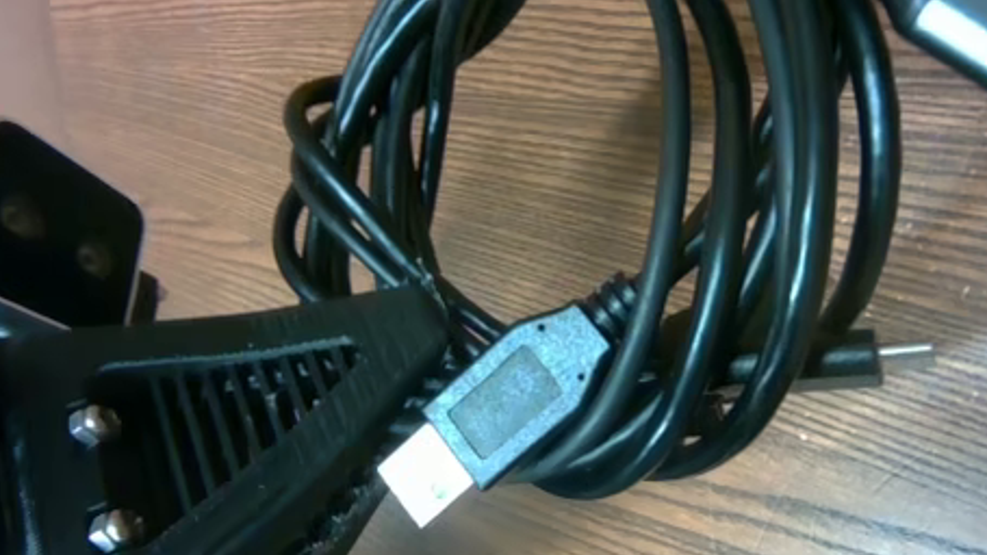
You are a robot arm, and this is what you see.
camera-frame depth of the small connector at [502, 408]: 0.116 meters
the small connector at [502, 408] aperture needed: 0.018 meters
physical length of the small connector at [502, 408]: 0.044 meters
